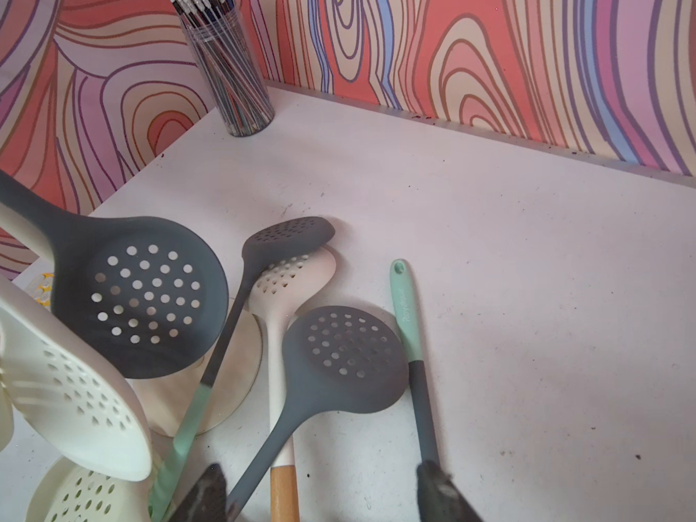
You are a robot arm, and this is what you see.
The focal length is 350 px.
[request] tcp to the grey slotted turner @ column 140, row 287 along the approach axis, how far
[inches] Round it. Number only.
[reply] 6
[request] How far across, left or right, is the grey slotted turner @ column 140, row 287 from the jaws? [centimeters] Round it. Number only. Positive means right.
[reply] -12
